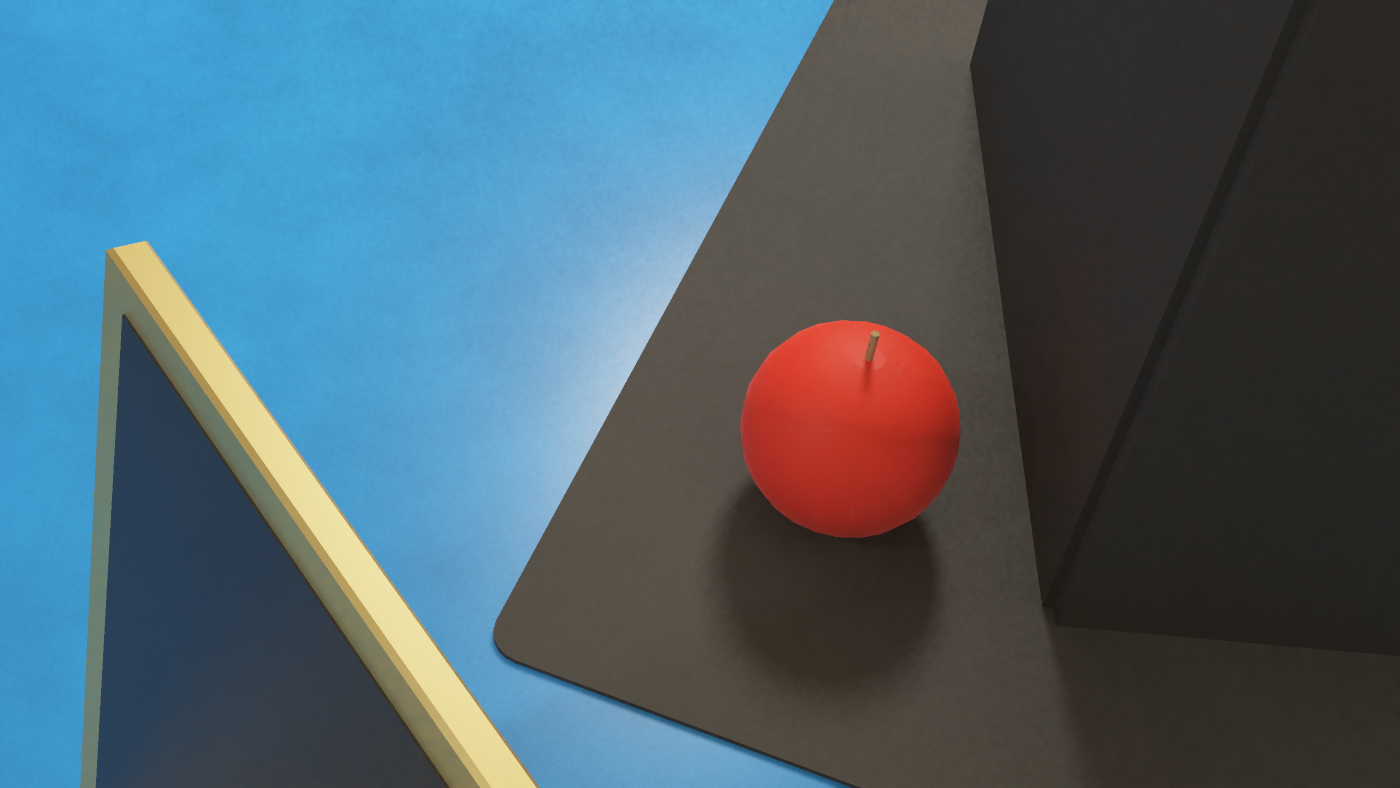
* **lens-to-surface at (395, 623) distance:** 30.2 cm.
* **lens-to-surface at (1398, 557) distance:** 55.9 cm.
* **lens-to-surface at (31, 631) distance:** 54.0 cm.
